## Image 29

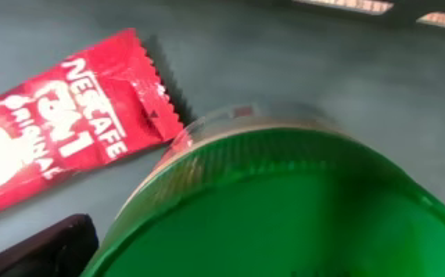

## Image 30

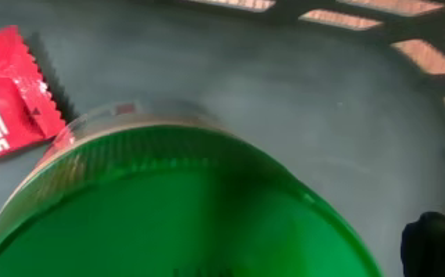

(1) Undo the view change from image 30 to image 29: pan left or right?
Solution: right
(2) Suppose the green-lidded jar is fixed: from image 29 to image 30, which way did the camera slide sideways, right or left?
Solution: right
